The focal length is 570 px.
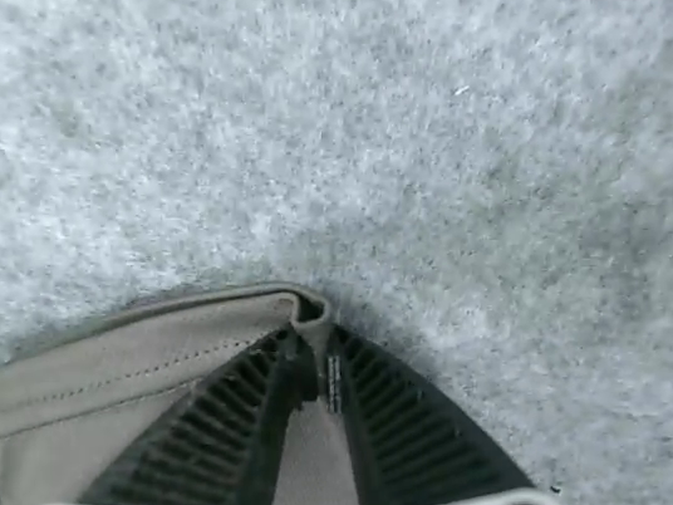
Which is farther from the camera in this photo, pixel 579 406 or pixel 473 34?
pixel 579 406

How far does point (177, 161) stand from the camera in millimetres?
129

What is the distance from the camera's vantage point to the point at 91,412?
14.5 centimetres

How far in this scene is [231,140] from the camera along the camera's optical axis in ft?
0.415

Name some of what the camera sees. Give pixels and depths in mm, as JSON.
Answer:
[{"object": "shirt", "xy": [112, 377], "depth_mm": 141}]

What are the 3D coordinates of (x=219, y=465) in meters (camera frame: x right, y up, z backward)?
(-0.018, -0.034, -0.090)

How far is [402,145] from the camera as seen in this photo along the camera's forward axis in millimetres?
123

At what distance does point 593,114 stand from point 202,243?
0.299 ft

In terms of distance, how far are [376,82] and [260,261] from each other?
0.163 feet

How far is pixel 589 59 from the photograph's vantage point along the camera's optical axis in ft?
0.371

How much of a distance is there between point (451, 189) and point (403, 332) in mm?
39

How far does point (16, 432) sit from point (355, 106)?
0.390 feet

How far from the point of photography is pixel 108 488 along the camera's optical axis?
0.085 m

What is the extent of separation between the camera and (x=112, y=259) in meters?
0.141

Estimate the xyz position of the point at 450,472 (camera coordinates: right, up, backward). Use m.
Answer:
(0.018, -0.034, -0.087)

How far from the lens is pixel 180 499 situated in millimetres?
83

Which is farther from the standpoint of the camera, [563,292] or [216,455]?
[563,292]
